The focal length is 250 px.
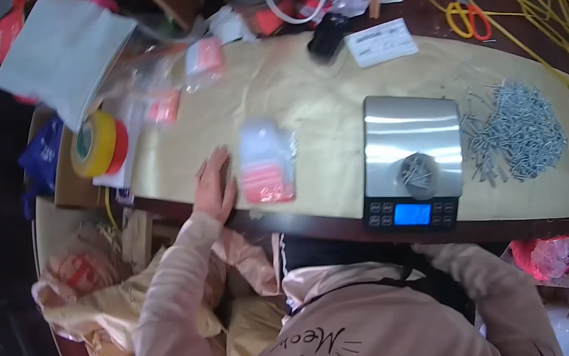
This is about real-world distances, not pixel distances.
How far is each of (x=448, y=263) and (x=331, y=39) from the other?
46.8 cm

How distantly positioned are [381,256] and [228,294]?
27.56 inches

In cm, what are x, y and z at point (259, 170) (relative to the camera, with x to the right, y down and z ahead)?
(-4.2, -1.2, 42.6)

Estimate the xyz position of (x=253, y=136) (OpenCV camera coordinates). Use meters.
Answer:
(-0.055, -0.074, 0.447)

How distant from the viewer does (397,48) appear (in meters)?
0.40

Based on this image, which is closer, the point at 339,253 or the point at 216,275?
the point at 339,253

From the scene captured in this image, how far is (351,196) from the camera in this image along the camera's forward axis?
1.348 ft

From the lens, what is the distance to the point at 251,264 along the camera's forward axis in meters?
0.61

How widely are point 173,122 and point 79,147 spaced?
0.785ft

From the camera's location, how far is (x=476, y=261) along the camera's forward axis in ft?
0.99

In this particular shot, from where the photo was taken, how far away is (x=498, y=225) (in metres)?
0.33

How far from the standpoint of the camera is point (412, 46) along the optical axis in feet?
1.29

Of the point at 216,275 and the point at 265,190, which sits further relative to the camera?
the point at 216,275

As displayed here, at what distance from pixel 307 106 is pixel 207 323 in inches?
25.62

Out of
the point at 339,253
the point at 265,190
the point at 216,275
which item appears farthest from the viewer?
the point at 216,275

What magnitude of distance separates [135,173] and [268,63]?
385 millimetres

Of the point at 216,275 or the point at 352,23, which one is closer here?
the point at 352,23

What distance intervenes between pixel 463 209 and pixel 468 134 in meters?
0.13

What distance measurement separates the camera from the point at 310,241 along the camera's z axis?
517mm

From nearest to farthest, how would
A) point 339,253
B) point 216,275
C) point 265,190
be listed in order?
point 265,190
point 339,253
point 216,275

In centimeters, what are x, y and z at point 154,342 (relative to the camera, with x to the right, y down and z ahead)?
(-16.2, 20.0, 22.8)

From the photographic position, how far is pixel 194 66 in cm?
48.6

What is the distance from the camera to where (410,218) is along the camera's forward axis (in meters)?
0.37
